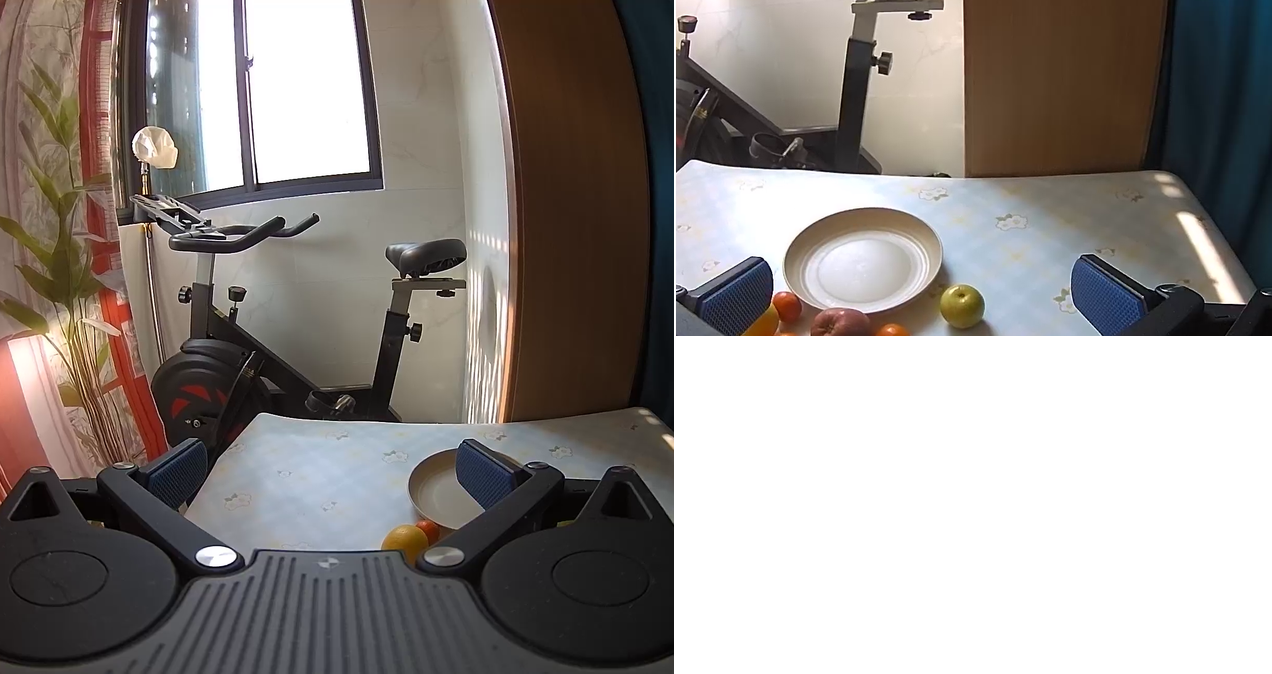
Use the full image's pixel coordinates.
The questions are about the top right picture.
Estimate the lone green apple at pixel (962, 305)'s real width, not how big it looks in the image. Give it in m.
0.048m.
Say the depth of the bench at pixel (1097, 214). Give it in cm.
64.6cm.
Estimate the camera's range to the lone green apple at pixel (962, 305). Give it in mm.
465mm.
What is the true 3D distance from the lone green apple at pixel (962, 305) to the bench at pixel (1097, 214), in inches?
11.5in.
